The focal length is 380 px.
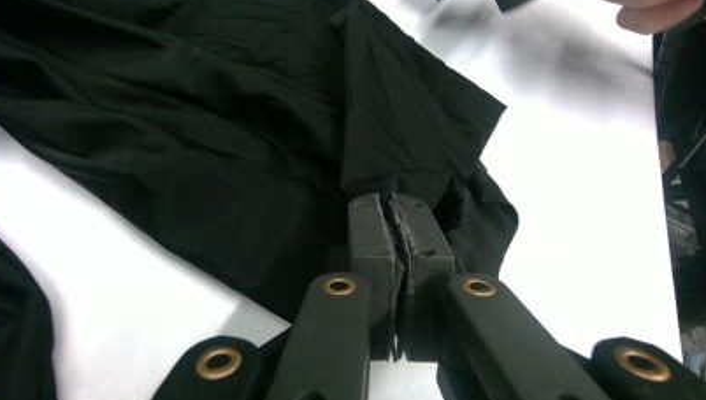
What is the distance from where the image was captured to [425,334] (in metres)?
0.080

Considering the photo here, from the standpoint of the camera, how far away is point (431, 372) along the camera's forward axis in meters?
0.115

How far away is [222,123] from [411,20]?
0.471 ft

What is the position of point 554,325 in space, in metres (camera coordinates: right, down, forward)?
(0.072, 0.045, 0.135)

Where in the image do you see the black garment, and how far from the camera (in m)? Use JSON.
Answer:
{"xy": [244, 139], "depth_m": 0.139}

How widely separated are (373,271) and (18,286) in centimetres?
9.6

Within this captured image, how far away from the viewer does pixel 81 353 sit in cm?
9.7

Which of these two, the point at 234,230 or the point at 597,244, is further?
the point at 597,244

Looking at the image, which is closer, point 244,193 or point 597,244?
point 244,193

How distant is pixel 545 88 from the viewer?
0.221 meters

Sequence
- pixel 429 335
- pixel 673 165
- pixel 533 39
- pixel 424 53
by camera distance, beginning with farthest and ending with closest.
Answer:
pixel 673 165 → pixel 533 39 → pixel 424 53 → pixel 429 335

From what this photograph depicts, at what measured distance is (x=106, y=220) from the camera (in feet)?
0.320

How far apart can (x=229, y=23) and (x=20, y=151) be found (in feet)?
0.361

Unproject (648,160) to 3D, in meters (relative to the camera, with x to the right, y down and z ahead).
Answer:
(0.163, -0.022, 0.209)

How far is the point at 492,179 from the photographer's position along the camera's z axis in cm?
16.8

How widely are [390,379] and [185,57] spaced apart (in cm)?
14.6

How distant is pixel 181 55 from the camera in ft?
0.514

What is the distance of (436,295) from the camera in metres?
0.078
